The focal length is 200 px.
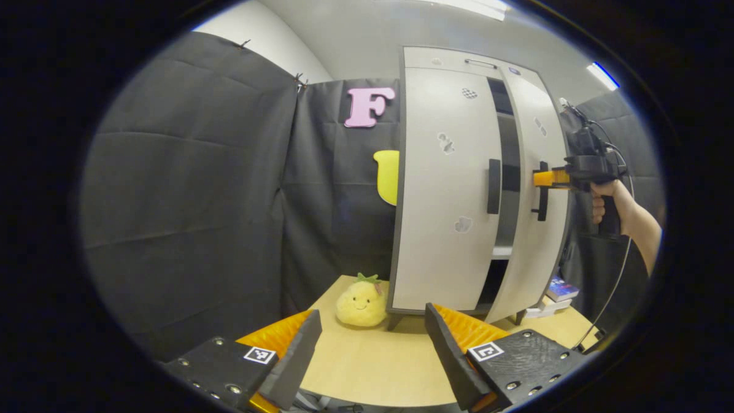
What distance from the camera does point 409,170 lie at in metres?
0.478

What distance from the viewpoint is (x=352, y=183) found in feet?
3.230

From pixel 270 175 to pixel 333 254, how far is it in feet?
1.928

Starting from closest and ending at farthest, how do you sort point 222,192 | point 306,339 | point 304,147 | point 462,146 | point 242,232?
point 306,339, point 462,146, point 222,192, point 242,232, point 304,147

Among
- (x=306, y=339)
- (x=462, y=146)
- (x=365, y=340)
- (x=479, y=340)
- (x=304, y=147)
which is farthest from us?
(x=304, y=147)

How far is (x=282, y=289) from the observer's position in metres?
0.996

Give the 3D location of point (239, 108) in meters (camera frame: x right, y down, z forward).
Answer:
(-0.563, -0.493, 0.623)

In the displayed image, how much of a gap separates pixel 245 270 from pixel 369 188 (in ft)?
2.434

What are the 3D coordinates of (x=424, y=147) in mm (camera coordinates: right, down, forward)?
(147, -171, 464)

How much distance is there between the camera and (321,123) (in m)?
0.998

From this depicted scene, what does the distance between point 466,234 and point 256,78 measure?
1.172 meters

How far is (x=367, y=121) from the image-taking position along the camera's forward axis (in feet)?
3.234

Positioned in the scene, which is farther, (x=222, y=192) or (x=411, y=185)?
(x=222, y=192)

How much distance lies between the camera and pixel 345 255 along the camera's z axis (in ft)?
3.415

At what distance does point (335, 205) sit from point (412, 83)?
74.3 cm

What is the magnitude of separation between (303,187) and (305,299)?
2.570 feet

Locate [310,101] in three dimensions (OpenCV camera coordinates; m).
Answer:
(-0.348, -0.733, 1.007)

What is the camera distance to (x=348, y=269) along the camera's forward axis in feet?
3.455

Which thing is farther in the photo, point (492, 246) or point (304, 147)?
point (304, 147)

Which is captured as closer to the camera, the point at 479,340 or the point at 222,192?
the point at 479,340

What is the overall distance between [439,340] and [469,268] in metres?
0.452

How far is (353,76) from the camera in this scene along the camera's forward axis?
2244mm

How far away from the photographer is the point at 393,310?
52.0 centimetres
